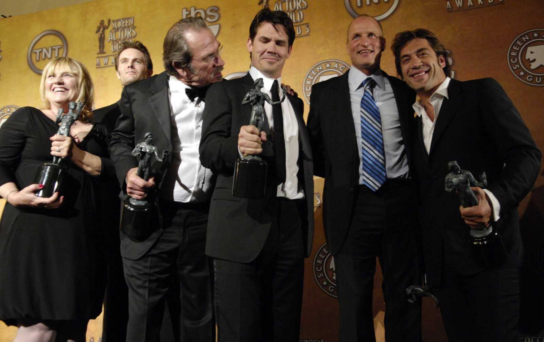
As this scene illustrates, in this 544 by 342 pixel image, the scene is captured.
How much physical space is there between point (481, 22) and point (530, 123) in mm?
678

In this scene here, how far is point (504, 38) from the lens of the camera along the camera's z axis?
2.79 m

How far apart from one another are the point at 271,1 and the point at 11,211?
2197 mm

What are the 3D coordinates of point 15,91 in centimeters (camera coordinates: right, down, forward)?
(-219, -68, 401)

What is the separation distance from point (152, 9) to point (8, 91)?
1.48m

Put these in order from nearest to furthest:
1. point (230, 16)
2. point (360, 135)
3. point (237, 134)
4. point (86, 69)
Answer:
1. point (237, 134)
2. point (360, 135)
3. point (86, 69)
4. point (230, 16)

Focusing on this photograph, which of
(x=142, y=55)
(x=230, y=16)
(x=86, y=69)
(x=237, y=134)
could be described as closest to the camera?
(x=237, y=134)

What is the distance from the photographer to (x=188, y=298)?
1827mm

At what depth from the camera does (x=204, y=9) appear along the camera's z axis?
3.50m

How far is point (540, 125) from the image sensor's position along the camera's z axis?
266cm

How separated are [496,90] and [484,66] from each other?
3.89ft

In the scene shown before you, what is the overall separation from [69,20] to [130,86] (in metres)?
2.40

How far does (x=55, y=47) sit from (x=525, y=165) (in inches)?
145

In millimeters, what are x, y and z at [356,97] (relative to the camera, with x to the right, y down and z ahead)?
(378, -327, 2094)

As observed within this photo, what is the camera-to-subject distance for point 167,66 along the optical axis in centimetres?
195

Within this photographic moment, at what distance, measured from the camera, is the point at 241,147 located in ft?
4.86

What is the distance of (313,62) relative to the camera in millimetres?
3162

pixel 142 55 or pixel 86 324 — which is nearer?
pixel 86 324

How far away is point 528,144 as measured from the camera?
1639 millimetres

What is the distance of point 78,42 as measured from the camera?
3.87 metres

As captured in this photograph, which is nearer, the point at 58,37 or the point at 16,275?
the point at 16,275

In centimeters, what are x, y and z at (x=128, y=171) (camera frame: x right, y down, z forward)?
(-54, 0, 177)
